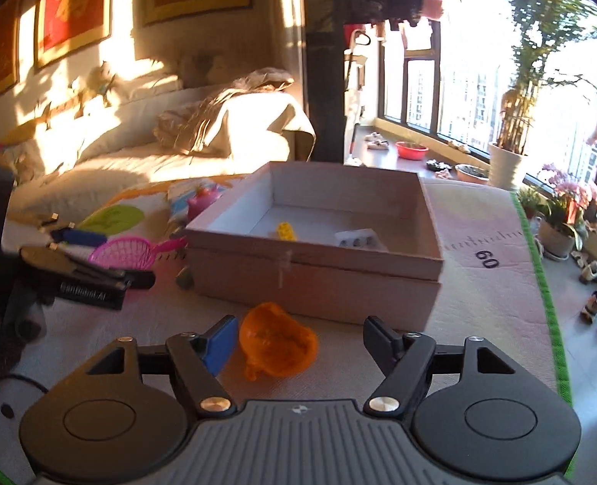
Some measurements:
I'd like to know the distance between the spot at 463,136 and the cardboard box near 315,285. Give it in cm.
About 297.3 centimetres.
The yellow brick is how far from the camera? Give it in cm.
About 31.3 centimetres.
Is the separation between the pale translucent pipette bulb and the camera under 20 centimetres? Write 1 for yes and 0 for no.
No pale translucent pipette bulb visible.
